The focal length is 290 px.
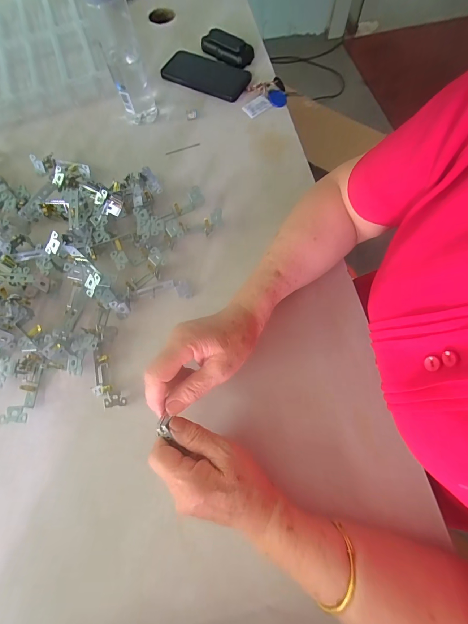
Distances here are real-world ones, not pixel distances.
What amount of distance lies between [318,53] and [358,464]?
2.596 m

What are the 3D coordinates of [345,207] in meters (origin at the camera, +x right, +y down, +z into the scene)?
(0.137, -0.129, 0.353)

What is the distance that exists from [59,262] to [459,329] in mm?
484

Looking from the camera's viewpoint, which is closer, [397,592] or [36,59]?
[397,592]

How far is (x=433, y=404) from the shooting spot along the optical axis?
0.220 meters

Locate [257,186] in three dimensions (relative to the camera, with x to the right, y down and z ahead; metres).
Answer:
(0.038, -0.205, 0.465)

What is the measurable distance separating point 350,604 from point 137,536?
221 mm

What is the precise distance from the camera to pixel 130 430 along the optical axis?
0.351m

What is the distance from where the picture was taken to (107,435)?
35.0 centimetres

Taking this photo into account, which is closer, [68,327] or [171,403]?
[171,403]

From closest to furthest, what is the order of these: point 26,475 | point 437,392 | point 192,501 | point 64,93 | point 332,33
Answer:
point 437,392 < point 192,501 < point 26,475 < point 64,93 < point 332,33

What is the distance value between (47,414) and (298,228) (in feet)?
1.277

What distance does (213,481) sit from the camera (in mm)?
251

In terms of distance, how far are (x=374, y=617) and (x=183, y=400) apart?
235mm

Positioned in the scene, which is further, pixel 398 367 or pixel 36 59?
pixel 36 59

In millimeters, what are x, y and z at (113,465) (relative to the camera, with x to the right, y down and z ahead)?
(-144, 183, 341)

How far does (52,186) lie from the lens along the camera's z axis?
450 mm

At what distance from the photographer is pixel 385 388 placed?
265 millimetres

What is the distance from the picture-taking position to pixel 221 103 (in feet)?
1.751

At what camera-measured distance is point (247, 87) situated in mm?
544

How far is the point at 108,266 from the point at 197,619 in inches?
16.82

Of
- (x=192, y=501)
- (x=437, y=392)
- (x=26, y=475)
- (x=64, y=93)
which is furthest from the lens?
(x=64, y=93)

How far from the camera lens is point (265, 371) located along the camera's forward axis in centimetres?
37.0
